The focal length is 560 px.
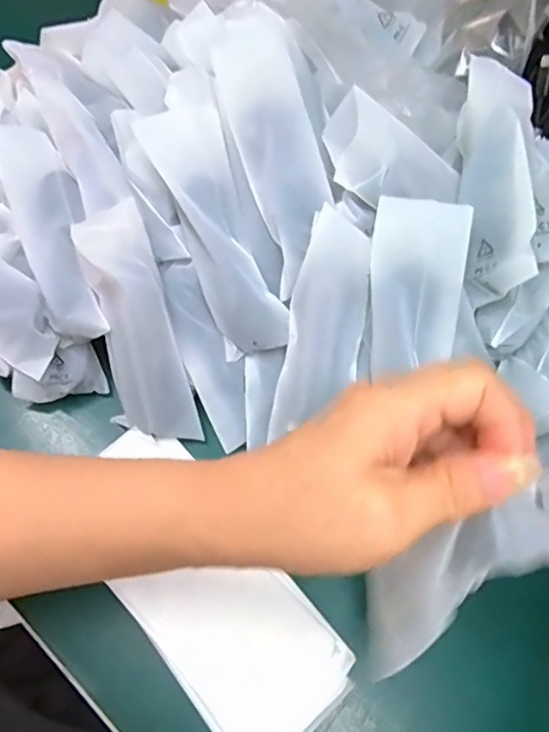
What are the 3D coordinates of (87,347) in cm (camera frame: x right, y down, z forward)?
(-12.5, -1.2, 37.5)

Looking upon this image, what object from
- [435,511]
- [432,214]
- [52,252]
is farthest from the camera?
[52,252]

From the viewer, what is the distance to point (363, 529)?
0.18 meters

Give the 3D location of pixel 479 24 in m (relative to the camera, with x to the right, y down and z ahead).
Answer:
(0.144, -0.240, 0.396)

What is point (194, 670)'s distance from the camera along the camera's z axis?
0.32 m

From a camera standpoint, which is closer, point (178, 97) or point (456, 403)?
point (456, 403)

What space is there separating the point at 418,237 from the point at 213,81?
16.1 cm

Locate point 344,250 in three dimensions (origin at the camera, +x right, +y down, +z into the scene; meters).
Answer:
(0.041, -0.067, 0.326)

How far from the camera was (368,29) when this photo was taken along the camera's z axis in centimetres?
42.3

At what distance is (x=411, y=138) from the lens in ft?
1.15

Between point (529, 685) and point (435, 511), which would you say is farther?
point (529, 685)

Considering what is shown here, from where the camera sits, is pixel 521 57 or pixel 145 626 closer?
pixel 145 626

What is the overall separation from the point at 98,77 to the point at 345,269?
0.24m

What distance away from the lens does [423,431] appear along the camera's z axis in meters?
0.19

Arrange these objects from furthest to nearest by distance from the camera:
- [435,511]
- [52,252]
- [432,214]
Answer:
[52,252] > [432,214] > [435,511]

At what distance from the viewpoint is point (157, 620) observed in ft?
1.07

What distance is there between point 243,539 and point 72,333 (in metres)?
0.21

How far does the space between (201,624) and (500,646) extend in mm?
185

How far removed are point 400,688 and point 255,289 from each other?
0.25 meters

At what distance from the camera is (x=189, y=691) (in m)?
0.32

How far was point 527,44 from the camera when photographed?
1.251 feet

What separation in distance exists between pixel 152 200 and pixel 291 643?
0.29m

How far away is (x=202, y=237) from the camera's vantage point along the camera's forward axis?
0.34 metres
